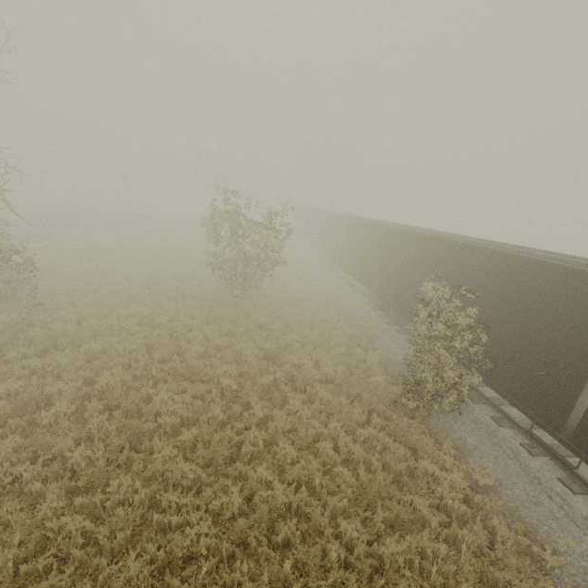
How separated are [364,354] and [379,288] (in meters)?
4.57

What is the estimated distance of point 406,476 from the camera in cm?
669

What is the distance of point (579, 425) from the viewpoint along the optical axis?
6.30 m

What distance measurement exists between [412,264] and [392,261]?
185 centimetres

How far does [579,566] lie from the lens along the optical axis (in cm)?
533

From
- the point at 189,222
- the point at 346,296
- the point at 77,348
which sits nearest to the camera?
the point at 77,348

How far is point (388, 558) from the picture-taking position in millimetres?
5112

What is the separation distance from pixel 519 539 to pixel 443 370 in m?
3.90

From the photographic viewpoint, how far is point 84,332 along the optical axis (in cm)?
995

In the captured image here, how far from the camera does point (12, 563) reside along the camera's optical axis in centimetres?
433

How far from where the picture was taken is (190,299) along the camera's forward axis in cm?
1558

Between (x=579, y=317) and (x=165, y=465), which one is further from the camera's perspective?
(x=579, y=317)

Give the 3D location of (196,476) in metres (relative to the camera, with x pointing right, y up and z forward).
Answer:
(-1.93, -3.63, 6.00)

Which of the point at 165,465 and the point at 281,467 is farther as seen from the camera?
the point at 281,467

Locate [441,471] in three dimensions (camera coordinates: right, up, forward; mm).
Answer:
(3559, -4279, 7247)

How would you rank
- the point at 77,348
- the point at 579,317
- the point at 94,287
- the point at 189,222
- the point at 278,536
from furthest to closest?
the point at 189,222
the point at 94,287
the point at 77,348
the point at 579,317
the point at 278,536

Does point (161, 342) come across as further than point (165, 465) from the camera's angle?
Yes

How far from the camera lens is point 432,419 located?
29.6 ft

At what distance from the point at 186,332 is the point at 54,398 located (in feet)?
16.1

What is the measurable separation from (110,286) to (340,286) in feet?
47.0
